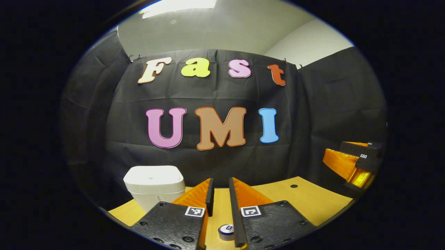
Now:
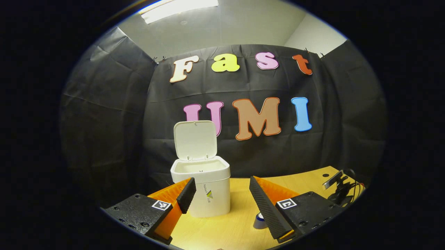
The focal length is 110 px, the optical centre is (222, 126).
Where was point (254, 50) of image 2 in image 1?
[229, 56]
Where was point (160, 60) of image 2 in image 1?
[135, 58]
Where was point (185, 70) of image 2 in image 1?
[154, 71]
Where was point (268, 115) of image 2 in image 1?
[233, 125]
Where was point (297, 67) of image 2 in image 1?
[270, 77]
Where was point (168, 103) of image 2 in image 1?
[132, 105]
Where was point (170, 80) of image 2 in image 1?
[138, 81]
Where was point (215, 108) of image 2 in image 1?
[178, 115]
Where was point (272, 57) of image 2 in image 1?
[246, 65]
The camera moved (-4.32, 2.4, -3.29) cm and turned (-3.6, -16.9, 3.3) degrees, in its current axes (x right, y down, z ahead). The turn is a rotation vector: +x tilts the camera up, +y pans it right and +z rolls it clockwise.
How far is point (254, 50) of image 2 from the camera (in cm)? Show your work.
Same point in image 1: (229, 56)
Lens distortion: too large to triangulate
Estimated depth ≈ 70.6 cm
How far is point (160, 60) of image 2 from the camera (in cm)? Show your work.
Same point in image 1: (135, 58)
Lens distortion: too large to triangulate
Estimated depth ≈ 93.5 cm
